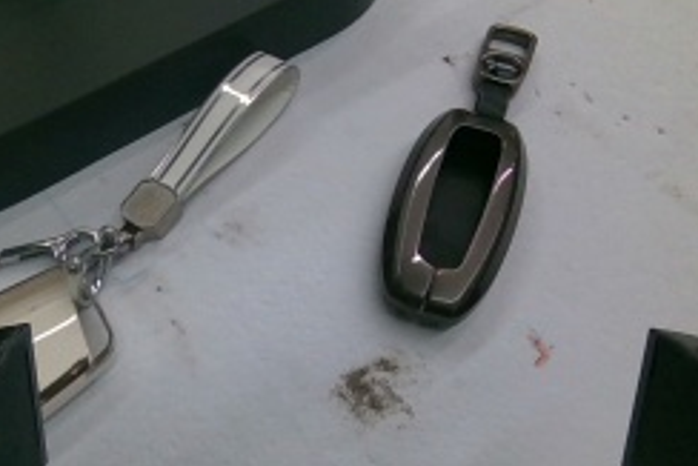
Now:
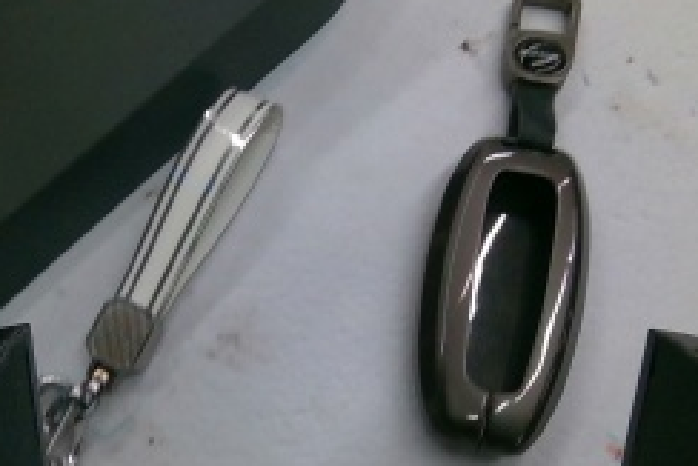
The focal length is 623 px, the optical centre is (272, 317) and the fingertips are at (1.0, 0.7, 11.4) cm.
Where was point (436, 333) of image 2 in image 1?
[397, 233]
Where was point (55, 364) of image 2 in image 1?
[91, 223]
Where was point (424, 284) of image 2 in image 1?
[392, 205]
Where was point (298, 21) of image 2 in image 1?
[321, 23]
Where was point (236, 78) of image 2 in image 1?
[266, 47]
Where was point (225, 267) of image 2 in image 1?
[238, 179]
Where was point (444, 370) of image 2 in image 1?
[400, 259]
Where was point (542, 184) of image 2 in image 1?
[491, 137]
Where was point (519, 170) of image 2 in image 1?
[474, 127]
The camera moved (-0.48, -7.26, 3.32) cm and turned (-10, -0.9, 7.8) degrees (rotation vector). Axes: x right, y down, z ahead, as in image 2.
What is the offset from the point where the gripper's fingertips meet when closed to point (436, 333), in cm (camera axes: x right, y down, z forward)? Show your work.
In image 1: (397, 233)
Lens distortion: small
Without the rotation = (397, 233) rotated by (10, 0.9, -7.8) degrees = (392, 100)
Parallax in y = 100 − 333 = -233 px
Pixels from centre = 100 − 317 = -217 px
Depth = (focal length × move down − pixels from centre × move ahead) / parallax = (623 × (-7.26) − (-217) × 3.32) / (-233) = (-4522.98 − (-720.44)) / (-233) = -3802.54 / (-233) = 16.3 cm
Right of the camera = (x − centre x) × depth / focal length = (436 − 272) × 16.3 / 623 = 4.3 cm
Down from the camera = (y − centre y) × depth / focal length = (333 − 317) × 16.3 / 623 = 0.4 cm
From the fingertips = (right, down, depth) − fingertips = (4.3, 0.4, 16.3) − (1.0, 0.7, 11.4) = (3.3, -0.3, 4.9) cm
Would closing now pinch that exact spot? no
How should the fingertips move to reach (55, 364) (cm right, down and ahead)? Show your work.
In image 1: (91, 223)
Lens distortion: small
Without the rotation = (91, 223) rotated by (10, 0.9, -7.8) degrees = (76, 135)
Parallax in y = 135 − 364 = -229 px
Pixels from centre = 135 − 317 = -182 px
Depth = (focal length × move down − pixels from centre × move ahead) / parallax = (623 × (-7.26) − (-182) × 3.32) / (-229) = (-4522.98 − (-604.24)) / (-229) = -3918.74 / (-229) = 17.1 cm
Right of the camera = (x − centre x) × depth / focal length = (55 − 272) × 17.1 / 623 = -6.0 cm
Down from the camera = (y − centre y) × depth / focal length = (364 − 317) × 17.1 / 623 = 1.3 cm
From the fingertips = (right, down, depth) − fingertips = (-6.0, 1.3, 17.1) − (1.0, 0.7, 11.4) = (-7.0, 0.6, 5.7) cm
Would closing now pinch that exact spot? no
